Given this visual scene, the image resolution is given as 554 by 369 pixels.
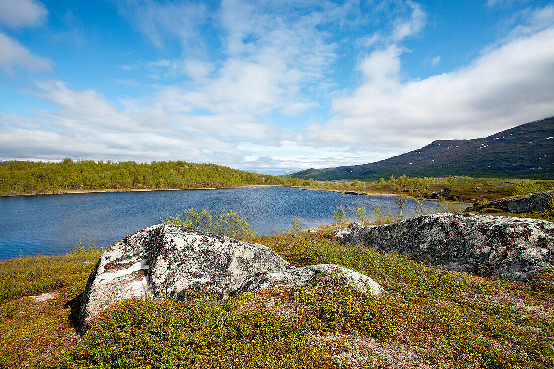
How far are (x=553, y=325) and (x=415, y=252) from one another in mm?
7585

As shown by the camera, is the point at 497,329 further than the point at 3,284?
No

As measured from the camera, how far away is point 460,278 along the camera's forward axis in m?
9.11

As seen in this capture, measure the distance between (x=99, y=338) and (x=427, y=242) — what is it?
1563cm

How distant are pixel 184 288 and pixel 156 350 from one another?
3309 millimetres

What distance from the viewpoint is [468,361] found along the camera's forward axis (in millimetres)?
4801

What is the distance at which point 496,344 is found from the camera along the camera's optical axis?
5.31 metres

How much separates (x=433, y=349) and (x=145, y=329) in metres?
7.20

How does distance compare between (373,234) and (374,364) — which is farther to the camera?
(373,234)

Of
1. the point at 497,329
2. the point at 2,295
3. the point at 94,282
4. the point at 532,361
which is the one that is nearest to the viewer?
the point at 532,361

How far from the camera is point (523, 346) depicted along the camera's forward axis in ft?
17.0

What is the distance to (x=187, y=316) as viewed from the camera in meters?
6.42

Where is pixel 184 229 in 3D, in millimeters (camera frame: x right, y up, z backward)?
(-4264, -2092, -10164)

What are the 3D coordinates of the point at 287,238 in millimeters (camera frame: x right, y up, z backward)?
(1201, -6031, -24422)

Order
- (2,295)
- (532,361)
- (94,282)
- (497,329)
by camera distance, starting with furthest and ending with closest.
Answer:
(2,295), (94,282), (497,329), (532,361)

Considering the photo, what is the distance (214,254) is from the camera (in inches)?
366

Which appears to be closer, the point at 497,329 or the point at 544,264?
the point at 497,329

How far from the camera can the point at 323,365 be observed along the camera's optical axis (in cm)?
474

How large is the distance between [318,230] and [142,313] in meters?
36.1

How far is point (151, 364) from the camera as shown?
4.77 m

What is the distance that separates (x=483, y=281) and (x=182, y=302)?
1233cm

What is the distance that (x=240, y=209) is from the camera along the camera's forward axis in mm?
71188

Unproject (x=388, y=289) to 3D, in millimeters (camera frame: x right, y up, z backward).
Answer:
(4179, -3942, -8289)
